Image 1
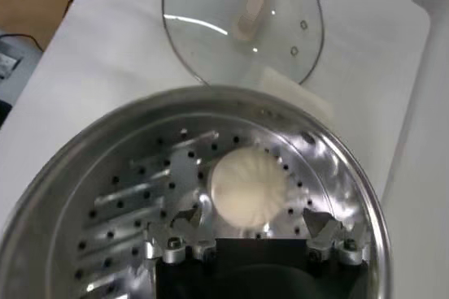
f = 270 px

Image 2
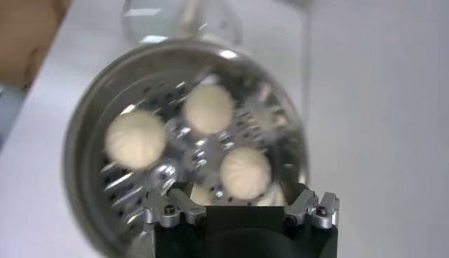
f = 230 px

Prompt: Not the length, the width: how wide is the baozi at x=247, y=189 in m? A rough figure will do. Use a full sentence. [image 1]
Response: The real-world width of the baozi at x=247, y=189 is close to 0.07 m.

